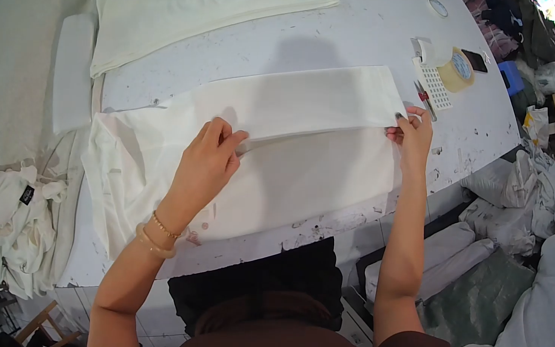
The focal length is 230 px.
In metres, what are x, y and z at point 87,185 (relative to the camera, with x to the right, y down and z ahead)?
(-0.372, 0.025, 0.340)

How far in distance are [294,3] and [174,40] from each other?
0.271m

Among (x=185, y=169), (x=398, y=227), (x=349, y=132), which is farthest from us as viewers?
(x=349, y=132)

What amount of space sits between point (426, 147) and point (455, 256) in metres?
0.978

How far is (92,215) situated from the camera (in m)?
0.338

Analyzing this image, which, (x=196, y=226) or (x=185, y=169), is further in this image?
(x=196, y=226)

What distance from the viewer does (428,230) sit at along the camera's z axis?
119.2 centimetres

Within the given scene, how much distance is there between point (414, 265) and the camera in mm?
319

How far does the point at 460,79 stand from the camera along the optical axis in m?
0.404

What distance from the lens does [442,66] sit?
414mm

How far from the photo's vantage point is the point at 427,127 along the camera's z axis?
353 millimetres

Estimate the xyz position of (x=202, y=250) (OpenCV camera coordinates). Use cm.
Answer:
(-13.0, 13.4, 37.3)

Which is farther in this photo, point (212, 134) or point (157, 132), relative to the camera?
point (157, 132)

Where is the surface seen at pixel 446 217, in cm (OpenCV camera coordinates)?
(111.8, 29.7, 121.6)

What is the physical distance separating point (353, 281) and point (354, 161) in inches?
40.63

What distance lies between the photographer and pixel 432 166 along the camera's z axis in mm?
436

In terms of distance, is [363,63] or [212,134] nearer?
[212,134]

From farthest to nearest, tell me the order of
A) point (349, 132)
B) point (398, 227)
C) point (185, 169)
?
point (349, 132), point (398, 227), point (185, 169)

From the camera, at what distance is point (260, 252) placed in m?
0.383

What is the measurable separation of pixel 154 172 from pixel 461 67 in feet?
2.512

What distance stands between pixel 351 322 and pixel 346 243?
1.567 feet

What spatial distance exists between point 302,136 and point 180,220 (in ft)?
0.767

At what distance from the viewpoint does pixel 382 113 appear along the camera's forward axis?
40.3 cm
